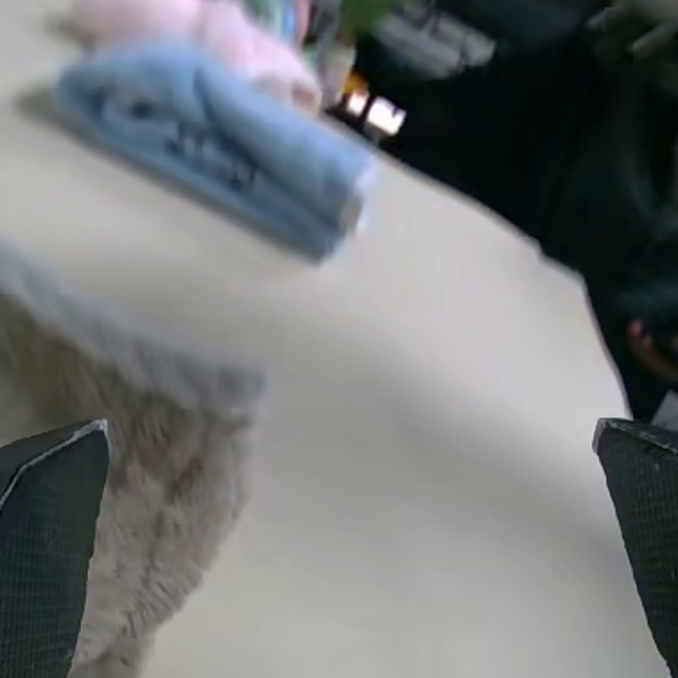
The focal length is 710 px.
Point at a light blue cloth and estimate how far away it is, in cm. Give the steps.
Pixel: (219, 131)
Edges: (80, 61), (361, 211)
Size in pixels = sqrt((361 - 80)^2 + (211 - 61)^2) = 319 px
Physical size ≈ 15.7 cm
Distance = focal length * physical size / size in pixels = 710 * 15.7 / 319 = 34.9 cm
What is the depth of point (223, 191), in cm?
35.7
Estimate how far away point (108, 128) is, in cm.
34.2
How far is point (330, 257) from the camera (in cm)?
36.3
